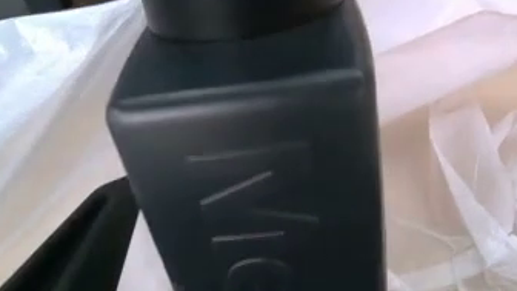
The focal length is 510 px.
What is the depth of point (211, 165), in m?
0.064
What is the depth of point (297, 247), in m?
0.072
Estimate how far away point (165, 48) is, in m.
0.070
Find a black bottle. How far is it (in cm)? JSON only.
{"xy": [242, 116], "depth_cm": 6.0}
